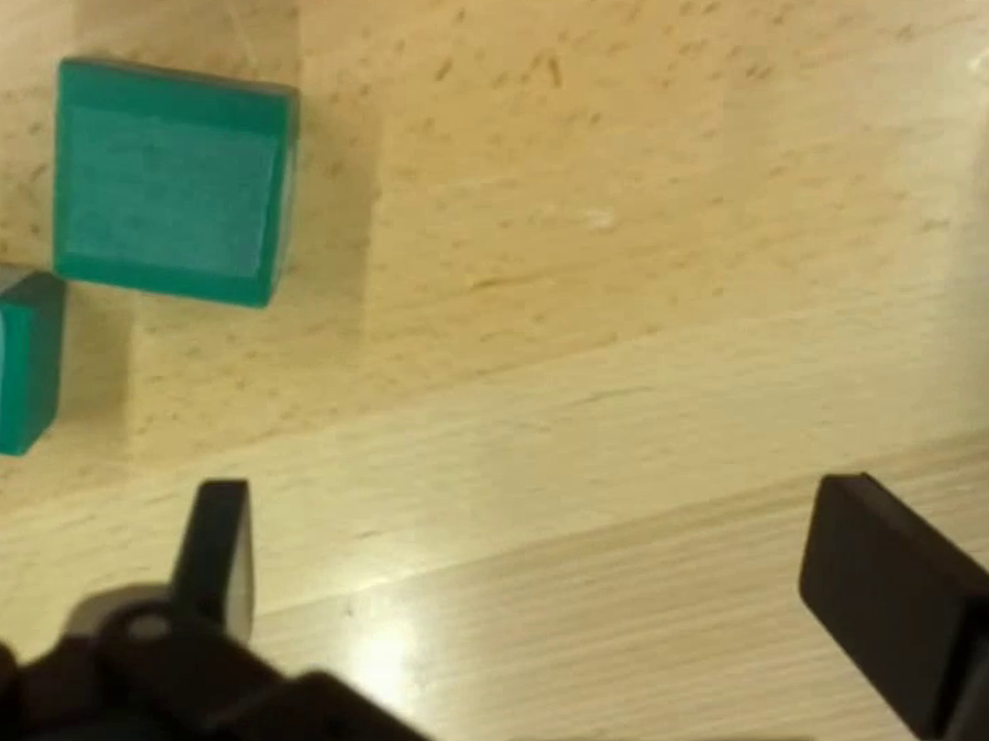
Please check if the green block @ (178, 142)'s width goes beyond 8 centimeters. no
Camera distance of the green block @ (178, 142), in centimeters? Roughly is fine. 17 centimeters
